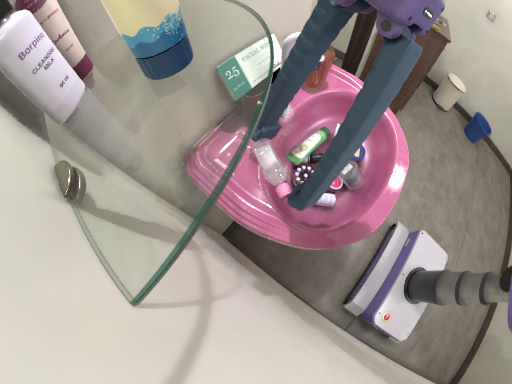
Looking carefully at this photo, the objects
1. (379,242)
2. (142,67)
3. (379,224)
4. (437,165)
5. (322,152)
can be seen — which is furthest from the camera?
(437,165)

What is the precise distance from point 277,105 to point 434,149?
70.94 inches

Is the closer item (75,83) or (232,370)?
(232,370)

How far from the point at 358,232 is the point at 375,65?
296 mm

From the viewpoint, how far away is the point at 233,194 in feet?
1.183

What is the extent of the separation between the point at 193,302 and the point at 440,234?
1675mm

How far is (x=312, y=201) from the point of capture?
11.59 inches

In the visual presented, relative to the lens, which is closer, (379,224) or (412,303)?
(379,224)

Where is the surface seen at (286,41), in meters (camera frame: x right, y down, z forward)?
(0.048, -0.234, 0.258)

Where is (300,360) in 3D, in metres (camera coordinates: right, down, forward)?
(0.039, 0.146, 0.133)

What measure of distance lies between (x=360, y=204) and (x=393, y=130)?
208 millimetres

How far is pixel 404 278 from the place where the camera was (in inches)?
30.46

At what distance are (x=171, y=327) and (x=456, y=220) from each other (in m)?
1.901

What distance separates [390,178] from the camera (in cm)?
37.0

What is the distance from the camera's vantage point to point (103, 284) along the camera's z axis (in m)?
0.060

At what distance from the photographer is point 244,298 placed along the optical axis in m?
0.221

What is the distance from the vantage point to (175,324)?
0.078 meters

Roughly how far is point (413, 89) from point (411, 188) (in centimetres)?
73.7

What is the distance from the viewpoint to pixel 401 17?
0.074 m

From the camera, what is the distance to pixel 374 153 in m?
0.486

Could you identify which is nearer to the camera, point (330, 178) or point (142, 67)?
point (142, 67)

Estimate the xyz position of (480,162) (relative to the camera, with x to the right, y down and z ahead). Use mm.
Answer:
(2354, -309, 1202)

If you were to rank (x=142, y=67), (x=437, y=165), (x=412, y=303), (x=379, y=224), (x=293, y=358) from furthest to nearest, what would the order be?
1. (x=437, y=165)
2. (x=412, y=303)
3. (x=379, y=224)
4. (x=293, y=358)
5. (x=142, y=67)
